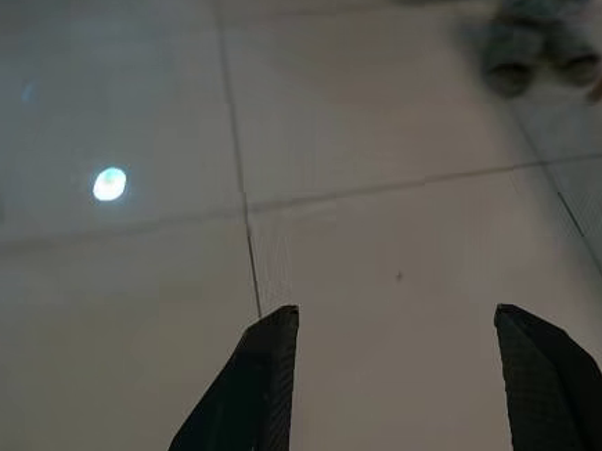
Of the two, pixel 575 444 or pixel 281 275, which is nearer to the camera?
pixel 575 444

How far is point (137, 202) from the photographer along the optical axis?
40.59 inches

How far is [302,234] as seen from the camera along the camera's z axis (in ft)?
3.186

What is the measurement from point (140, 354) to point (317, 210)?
37.7 centimetres

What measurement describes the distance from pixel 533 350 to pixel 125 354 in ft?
2.792

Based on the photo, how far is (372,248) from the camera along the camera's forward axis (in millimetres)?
946

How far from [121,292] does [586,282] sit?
0.759 meters

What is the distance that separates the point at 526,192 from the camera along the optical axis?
1012mm

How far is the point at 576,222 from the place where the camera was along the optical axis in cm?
97.2

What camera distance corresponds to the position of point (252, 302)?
897 millimetres

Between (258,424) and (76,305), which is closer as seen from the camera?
(258,424)

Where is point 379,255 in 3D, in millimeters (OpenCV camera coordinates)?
(132, 50, 938)

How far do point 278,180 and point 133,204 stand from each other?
0.262 metres

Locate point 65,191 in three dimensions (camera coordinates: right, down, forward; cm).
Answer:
(-42.6, -6.0, 105.7)

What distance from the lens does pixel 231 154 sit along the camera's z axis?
3.584 feet

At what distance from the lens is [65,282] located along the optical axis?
3.079ft

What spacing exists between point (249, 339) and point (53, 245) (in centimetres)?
98.0

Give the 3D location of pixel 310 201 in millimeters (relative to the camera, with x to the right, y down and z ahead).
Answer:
(18, -42, 1014)

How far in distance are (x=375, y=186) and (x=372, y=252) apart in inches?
5.79

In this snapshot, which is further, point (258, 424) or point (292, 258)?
point (292, 258)

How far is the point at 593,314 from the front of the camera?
2.850ft
